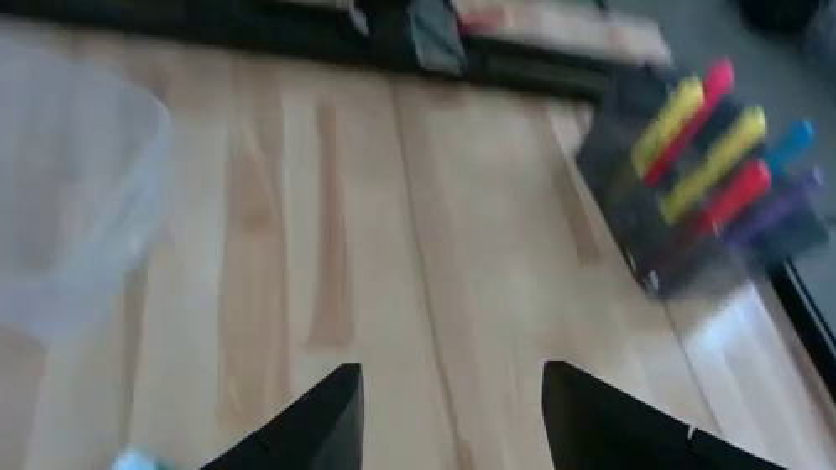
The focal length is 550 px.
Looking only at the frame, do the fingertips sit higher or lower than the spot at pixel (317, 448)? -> The fingertips are higher in the frame.
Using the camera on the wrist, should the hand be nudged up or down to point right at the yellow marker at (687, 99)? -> Go up.
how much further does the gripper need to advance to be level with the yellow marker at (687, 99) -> Still 34.9 cm.
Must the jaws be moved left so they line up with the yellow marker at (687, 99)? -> no
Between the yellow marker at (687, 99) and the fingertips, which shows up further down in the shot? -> The fingertips are further down in the shot.
